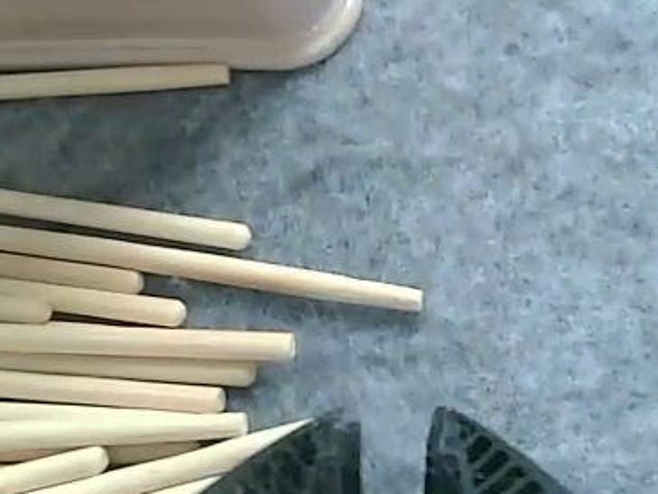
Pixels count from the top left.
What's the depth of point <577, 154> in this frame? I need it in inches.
6.7 inches
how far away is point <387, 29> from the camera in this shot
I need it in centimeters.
19.0 centimeters
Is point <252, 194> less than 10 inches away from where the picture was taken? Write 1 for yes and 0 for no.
1
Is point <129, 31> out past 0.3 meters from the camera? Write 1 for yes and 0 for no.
0
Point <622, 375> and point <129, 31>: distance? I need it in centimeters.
13.0 centimeters
